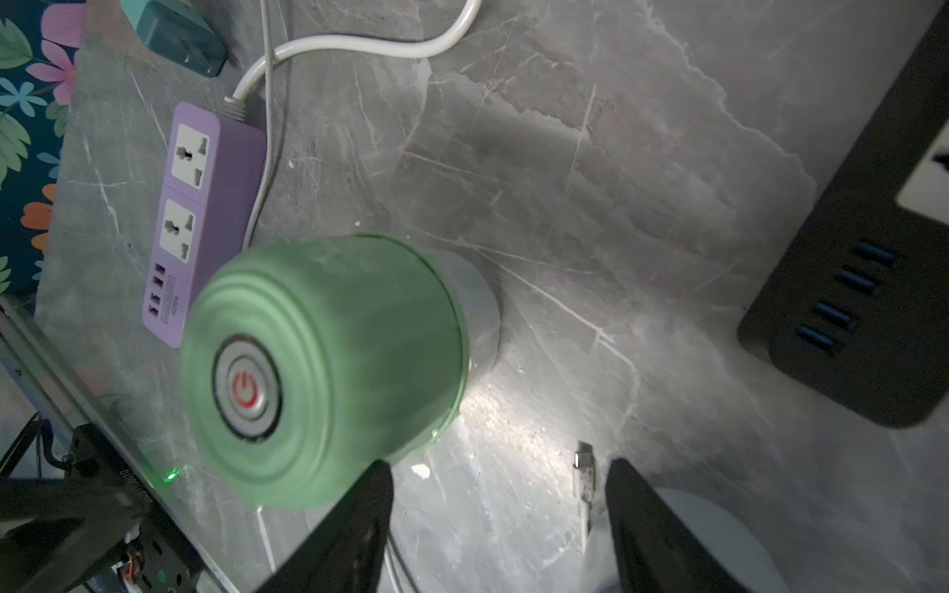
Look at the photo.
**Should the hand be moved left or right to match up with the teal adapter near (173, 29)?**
left

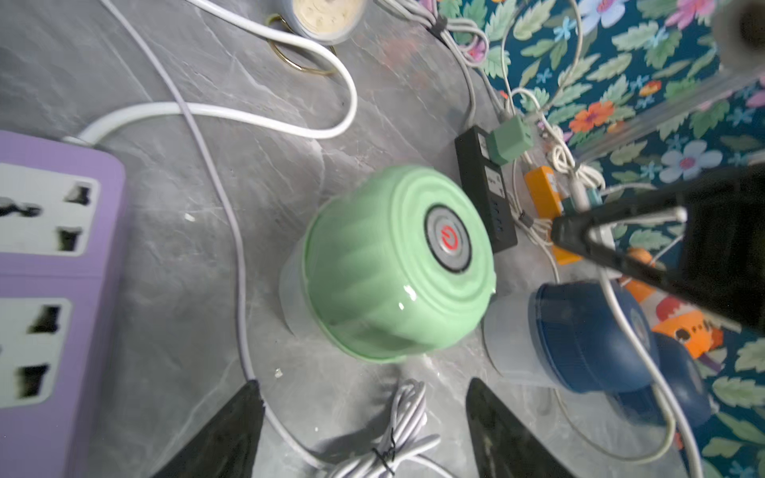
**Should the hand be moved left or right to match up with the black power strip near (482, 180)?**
right

